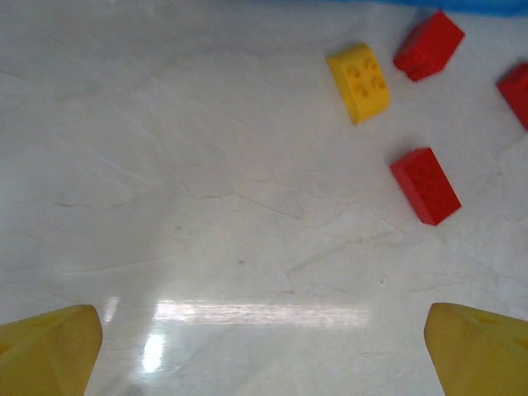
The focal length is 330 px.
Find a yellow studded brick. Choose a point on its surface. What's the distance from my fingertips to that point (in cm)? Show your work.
Where the fingertips would meet: at (262, 321), depth ≈ 9.3 cm
Yellow studded brick: at (360, 81), depth ≈ 26.4 cm
Forward = object depth - fingertip depth = 26.4 - 9.3 = 17.1 cm
Right of the fingertips ≈ 8.2 cm
Down from the fingertips ≈ -13.2 cm
Straight-line distance = sqrt(forward^2 + right^2 + down^2) = sqrt(17.1^2 + 8.2^2 + (-13.2)^2) = 23.1 cm
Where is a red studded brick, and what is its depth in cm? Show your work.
Position in the image: (425, 186)
Opposite edges: (407, 153), (444, 219)
Size in pixels = sqrt((444 - 407)^2 + (219 - 153)^2) = 76 px
True size ≈ 6.7 cm
Depth = focal length * true size / size in pixels = 330 * 6.7 / 76 = 29.1 cm
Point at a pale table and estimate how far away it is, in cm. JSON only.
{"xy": [206, 206], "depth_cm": 27.0}
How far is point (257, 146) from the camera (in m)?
0.274
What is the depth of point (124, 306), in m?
0.266
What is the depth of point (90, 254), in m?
0.258
